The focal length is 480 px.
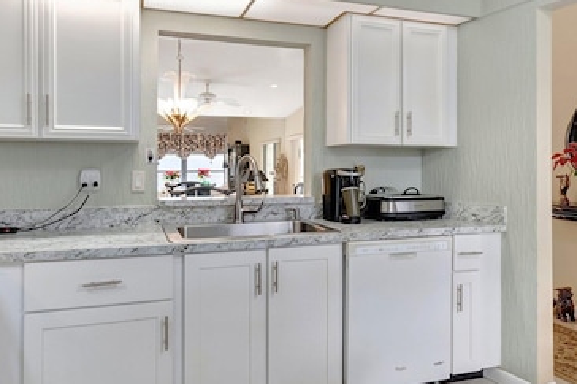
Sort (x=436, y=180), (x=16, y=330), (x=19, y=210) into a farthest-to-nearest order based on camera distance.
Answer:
(x=436, y=180) > (x=19, y=210) > (x=16, y=330)

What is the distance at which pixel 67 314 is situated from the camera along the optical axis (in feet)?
6.66

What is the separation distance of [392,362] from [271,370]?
683 mm

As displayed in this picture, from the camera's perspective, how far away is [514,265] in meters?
2.73

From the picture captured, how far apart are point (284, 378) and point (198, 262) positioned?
735 mm

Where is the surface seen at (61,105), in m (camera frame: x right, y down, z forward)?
(-1.09, -0.42, 2.32)

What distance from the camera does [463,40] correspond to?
3024 mm

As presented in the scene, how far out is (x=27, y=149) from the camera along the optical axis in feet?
8.37

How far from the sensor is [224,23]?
2872mm

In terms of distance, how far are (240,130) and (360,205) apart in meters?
6.99

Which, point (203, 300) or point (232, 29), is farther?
point (232, 29)

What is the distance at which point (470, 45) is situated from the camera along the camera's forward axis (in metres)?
2.98

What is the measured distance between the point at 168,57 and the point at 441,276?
4.13m

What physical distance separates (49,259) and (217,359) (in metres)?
0.86

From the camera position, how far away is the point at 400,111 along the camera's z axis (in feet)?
9.75

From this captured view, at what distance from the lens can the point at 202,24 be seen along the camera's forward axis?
2828 millimetres

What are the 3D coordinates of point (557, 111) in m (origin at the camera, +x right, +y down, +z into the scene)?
(2.38, -0.71, 4.12)

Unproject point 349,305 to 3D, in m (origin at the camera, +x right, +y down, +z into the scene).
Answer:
(0.32, 0.59, 2.49)

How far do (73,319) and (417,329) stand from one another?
68.0 inches

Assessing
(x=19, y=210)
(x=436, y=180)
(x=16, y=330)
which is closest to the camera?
(x=16, y=330)

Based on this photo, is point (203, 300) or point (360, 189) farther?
point (360, 189)

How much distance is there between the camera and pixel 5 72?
7.34 feet
